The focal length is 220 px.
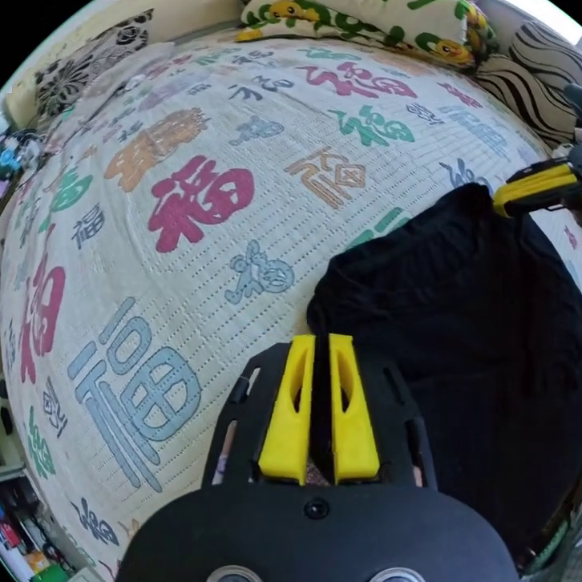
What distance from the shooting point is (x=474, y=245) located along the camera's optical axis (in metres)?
0.203

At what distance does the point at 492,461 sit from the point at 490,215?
11.71 inches

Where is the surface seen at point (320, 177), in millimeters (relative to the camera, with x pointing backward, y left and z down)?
(-247, -30, -132)

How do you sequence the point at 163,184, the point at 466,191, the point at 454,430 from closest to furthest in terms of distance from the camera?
the point at 454,430 → the point at 466,191 → the point at 163,184

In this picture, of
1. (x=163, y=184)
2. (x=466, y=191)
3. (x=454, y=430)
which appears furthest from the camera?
(x=163, y=184)

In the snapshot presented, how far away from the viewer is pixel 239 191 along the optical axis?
0.813 ft

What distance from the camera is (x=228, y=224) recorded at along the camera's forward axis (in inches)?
9.20

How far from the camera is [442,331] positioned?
0.178 meters

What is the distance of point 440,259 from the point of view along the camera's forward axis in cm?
20.1

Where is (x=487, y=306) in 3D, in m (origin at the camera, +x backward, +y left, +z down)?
(-0.181, -0.206, 0.007)

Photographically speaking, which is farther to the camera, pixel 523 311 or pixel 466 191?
pixel 466 191

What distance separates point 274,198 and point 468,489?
0.380m

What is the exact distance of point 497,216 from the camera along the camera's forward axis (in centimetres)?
20.9

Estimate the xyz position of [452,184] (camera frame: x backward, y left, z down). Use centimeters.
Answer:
(-23.8, -20.6, -15.4)

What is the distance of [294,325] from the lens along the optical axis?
19.5 centimetres

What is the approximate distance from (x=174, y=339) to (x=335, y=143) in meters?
0.297

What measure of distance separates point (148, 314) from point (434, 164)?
394 millimetres

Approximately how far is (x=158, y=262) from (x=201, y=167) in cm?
14.0

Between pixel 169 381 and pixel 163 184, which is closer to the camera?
pixel 169 381

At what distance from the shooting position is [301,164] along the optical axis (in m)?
0.256

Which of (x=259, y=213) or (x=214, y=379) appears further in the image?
(x=259, y=213)

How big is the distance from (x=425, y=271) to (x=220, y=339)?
206mm

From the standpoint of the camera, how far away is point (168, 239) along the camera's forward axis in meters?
0.236
